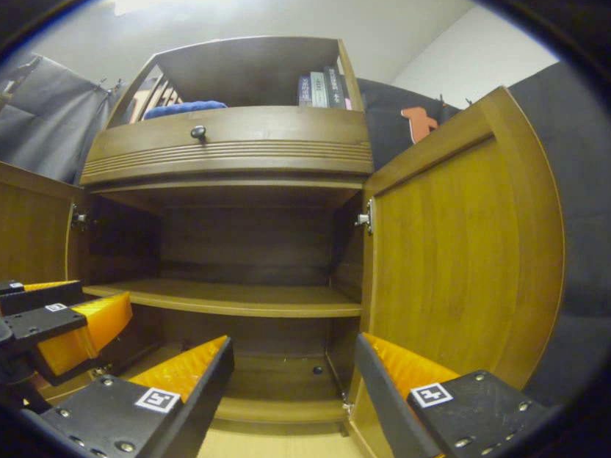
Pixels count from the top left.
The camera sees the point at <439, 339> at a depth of 16.5 cm.
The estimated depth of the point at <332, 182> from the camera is 35.7 cm.
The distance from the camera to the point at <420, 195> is 22.0 cm.
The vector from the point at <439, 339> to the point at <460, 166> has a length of 16.7 cm.
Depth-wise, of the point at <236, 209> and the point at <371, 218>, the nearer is the point at <371, 218>.
